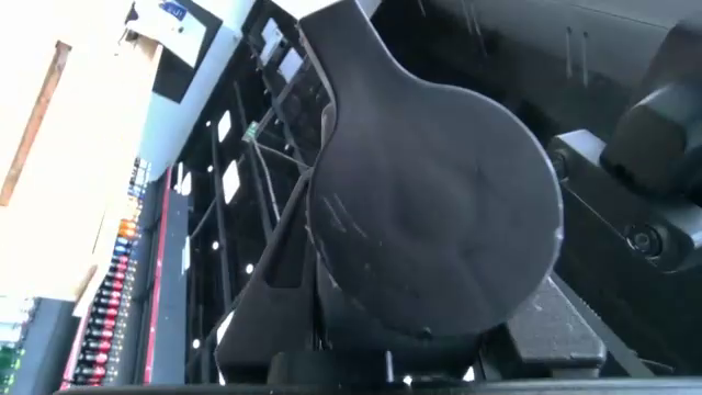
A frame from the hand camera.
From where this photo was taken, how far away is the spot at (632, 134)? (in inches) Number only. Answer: 7.3
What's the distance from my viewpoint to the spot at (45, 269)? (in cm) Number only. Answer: 71.7
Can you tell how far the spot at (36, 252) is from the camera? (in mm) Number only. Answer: 693
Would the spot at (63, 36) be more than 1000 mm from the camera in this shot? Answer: Nope.
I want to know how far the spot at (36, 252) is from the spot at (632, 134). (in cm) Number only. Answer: 93.2
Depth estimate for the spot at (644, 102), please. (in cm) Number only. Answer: 18.1
